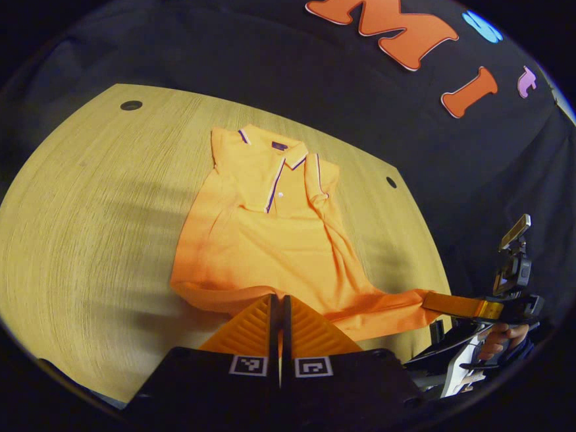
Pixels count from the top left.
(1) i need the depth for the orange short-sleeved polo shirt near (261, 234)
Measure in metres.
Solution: 0.304 m
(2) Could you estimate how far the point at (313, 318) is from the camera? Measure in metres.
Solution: 0.113 m
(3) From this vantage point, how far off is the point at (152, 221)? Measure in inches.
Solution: 9.2 in
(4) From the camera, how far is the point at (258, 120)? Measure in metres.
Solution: 0.504 m
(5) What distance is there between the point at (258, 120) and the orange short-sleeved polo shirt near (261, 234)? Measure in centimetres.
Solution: 37.8 cm
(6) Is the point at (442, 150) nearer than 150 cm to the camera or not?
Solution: Yes
